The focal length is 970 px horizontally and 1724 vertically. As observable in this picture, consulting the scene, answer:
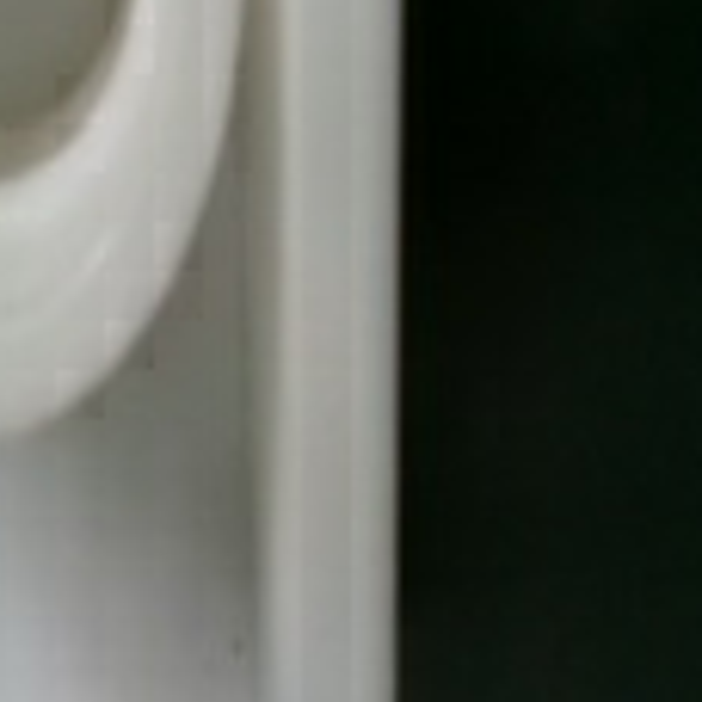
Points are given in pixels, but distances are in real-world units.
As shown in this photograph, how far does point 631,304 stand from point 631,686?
0.02 metres

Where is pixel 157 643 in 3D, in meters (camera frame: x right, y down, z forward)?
(-0.021, 0.018, 0.104)

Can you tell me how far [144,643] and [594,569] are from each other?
48 millimetres

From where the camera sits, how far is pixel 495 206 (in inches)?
3.67

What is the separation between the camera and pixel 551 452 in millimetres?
99

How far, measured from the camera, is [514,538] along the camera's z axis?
100 mm

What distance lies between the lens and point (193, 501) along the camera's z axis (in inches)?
4.04

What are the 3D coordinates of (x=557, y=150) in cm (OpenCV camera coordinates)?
(1.9, -1.0, 9.4)

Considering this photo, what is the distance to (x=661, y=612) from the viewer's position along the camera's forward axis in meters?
0.11

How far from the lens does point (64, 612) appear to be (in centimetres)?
10.2

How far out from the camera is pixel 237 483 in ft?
0.34

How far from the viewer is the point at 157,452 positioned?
0.10 metres

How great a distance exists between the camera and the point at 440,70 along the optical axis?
3.53 inches

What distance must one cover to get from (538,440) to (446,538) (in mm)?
11

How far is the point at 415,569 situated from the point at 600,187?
2.7 centimetres

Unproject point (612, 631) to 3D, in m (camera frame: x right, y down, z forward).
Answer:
(0.027, 0.017, 0.105)
